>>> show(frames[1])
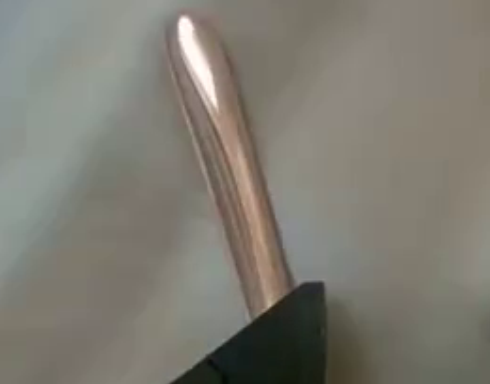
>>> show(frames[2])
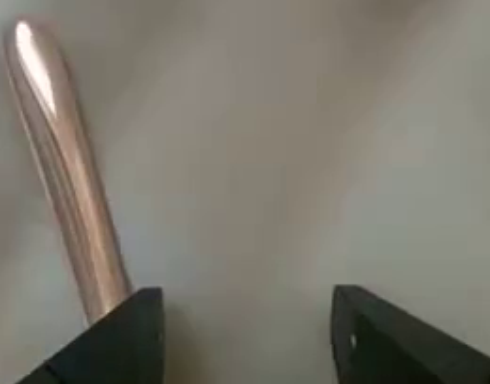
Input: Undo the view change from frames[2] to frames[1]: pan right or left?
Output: right
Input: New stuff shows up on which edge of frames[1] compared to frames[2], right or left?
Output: left
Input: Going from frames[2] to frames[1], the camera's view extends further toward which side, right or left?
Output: left
